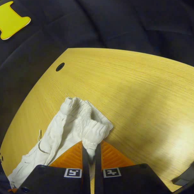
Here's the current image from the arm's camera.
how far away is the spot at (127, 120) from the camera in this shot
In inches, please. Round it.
Approximately 7 inches
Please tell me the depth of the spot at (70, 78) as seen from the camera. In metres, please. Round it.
Approximately 0.34 metres
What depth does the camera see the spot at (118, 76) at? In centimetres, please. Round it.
Approximately 25 centimetres
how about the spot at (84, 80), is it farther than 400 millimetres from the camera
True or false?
False
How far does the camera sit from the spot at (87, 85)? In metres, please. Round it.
Approximately 0.28 metres
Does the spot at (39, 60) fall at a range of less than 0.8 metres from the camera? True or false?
True
